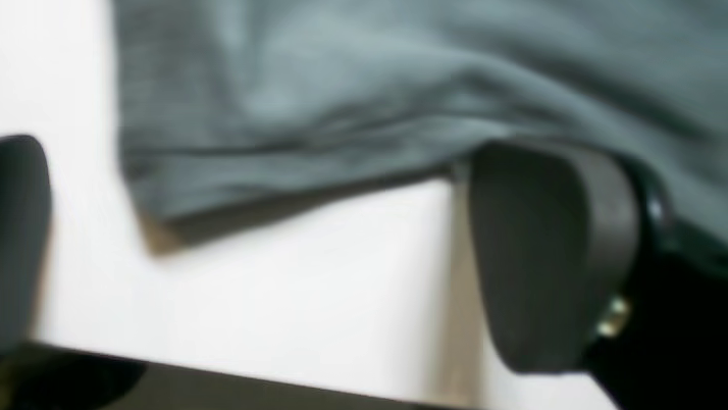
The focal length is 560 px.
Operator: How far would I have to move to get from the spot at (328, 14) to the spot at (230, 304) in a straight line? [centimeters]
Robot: approximately 6.7 centimeters
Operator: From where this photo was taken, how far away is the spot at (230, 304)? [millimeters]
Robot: approximately 123 millimeters
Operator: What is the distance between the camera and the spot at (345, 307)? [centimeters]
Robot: approximately 12.6 centimeters
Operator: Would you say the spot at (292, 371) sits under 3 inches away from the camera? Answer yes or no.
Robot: no
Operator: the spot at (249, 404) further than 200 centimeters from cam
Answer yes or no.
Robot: no
